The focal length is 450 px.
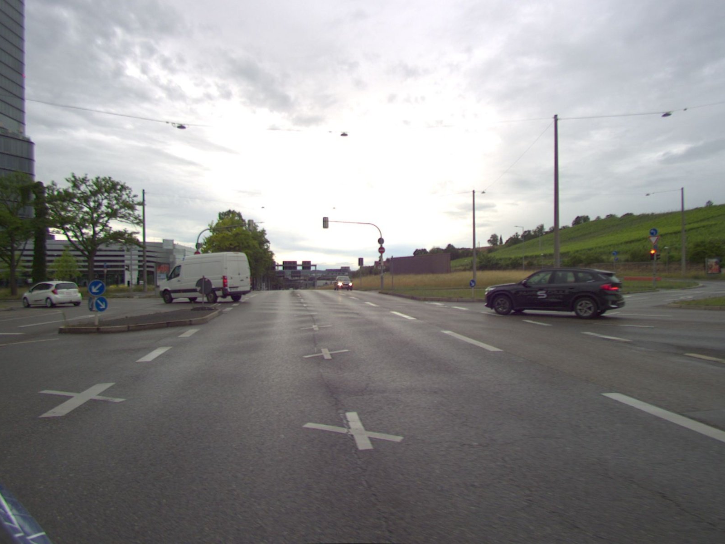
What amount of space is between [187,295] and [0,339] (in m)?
13.6

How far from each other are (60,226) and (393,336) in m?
44.5

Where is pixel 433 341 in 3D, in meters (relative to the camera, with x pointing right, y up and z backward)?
(1.51, -1.43, -9.61)

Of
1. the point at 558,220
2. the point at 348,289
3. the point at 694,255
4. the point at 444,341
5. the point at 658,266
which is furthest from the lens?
the point at 658,266

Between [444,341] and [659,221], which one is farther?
[659,221]

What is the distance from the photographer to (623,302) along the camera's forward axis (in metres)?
13.7

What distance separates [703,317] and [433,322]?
8.43m

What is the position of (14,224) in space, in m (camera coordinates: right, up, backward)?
(-36.77, 4.84, -47.37)

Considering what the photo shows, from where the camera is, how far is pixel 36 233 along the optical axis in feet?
153

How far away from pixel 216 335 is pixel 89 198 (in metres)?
41.1

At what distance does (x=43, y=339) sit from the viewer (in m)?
11.2

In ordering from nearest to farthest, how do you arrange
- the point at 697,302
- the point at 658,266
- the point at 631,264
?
the point at 697,302
the point at 658,266
the point at 631,264

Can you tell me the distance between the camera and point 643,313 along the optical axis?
1568 centimetres

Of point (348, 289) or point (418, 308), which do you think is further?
point (348, 289)

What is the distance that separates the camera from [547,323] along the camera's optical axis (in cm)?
1313

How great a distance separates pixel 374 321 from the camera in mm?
13651

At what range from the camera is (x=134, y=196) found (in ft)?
163

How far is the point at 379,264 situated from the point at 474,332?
28279mm

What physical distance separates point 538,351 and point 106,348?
8.62 meters

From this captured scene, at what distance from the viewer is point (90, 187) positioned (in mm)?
44088

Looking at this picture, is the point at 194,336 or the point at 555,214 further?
the point at 555,214

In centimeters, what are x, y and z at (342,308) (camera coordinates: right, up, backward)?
(-81, -147, -1834)

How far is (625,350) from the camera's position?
8643 mm
